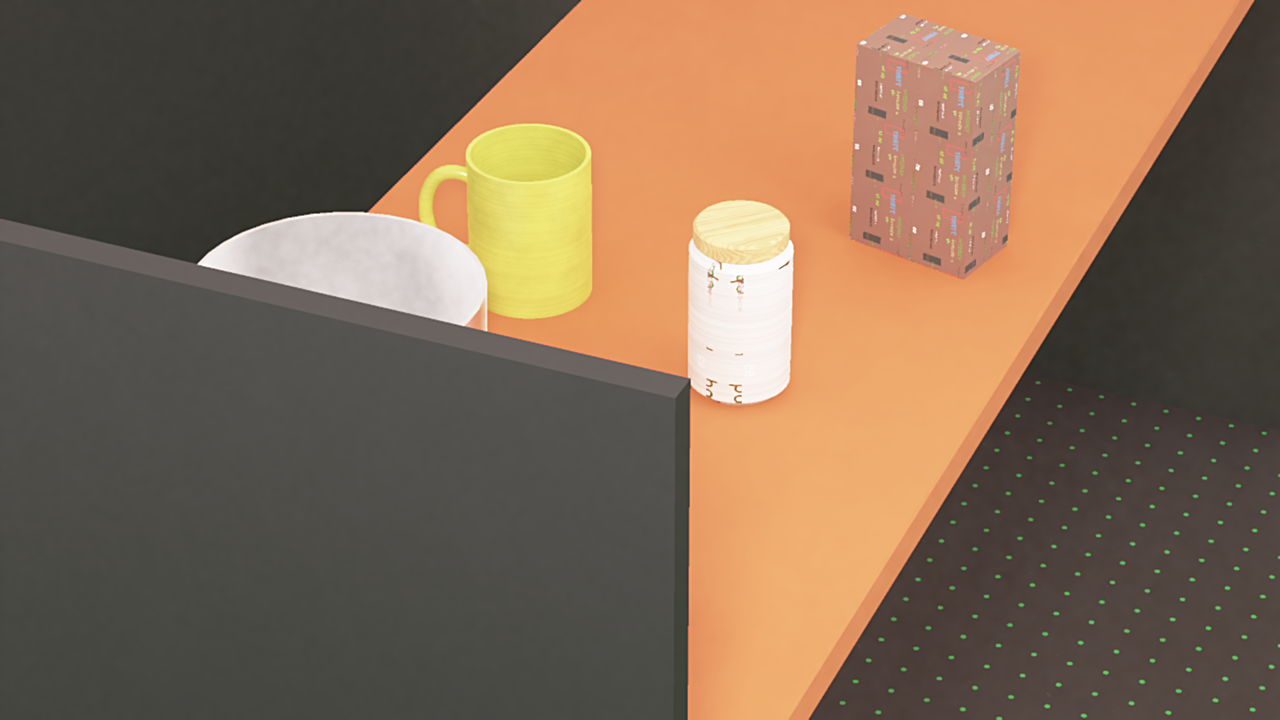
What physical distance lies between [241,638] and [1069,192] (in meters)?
0.922

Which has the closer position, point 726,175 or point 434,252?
point 434,252

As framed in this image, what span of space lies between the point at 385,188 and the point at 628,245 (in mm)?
961

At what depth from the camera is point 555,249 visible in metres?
2.342

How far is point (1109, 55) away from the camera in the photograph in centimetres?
271.7

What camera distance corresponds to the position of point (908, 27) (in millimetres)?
2396

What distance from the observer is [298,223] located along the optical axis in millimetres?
2261

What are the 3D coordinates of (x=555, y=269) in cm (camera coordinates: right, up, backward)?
(-6.0, 6.5, -235.1)

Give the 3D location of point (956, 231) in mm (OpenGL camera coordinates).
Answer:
(230, 94, -2396)

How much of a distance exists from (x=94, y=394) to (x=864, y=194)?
803 mm

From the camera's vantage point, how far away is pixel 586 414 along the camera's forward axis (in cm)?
166.0

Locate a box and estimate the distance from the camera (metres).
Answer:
(933, 144), 2.373 metres

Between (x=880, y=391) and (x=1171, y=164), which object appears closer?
(x=880, y=391)

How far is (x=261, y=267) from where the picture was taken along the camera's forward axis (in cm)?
226.2

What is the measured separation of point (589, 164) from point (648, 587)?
0.691m

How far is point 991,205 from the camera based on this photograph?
7.903ft

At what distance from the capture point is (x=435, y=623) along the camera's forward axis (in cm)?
177.5
